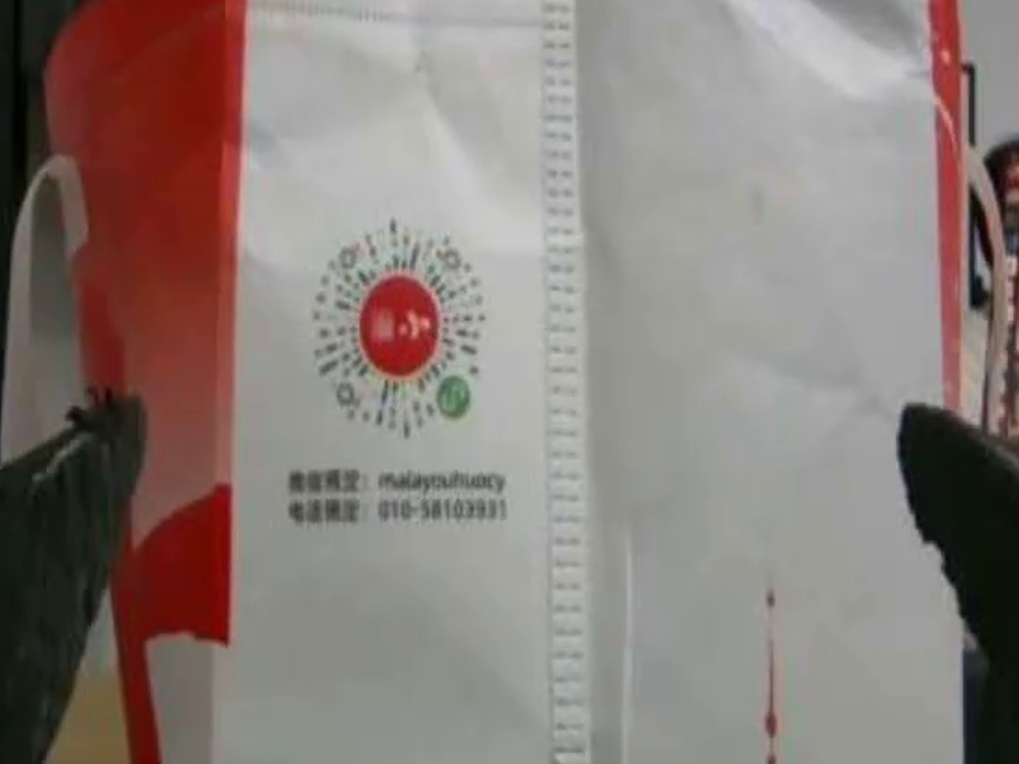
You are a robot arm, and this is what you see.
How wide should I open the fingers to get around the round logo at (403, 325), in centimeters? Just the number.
2.2
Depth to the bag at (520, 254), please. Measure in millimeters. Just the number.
253
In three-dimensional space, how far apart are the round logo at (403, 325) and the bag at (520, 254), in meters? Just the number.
0.036
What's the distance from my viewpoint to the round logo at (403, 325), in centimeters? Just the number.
24.8
